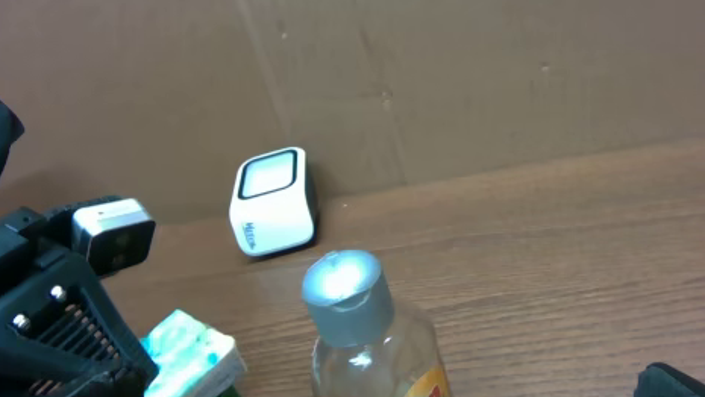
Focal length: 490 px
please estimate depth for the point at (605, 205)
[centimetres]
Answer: 45.8 centimetres
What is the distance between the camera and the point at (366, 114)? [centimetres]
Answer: 62.4 centimetres
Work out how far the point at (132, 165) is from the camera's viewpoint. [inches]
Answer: 30.5 inches
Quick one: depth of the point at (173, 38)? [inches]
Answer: 25.7 inches
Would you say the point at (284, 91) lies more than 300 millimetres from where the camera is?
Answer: yes
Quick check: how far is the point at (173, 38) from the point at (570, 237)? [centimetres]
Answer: 53.7 centimetres
